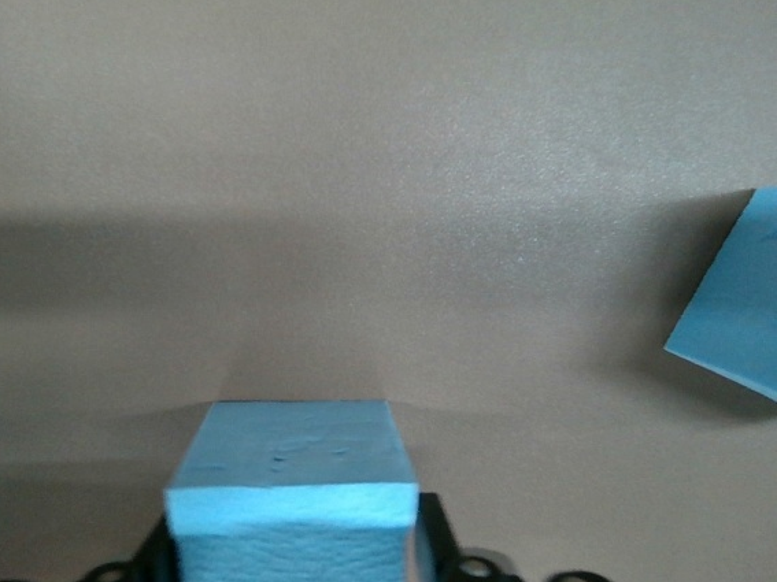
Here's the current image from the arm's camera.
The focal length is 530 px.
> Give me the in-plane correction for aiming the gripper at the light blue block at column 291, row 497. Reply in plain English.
0.001 m left and 0.023 m up in the gripper's own frame.
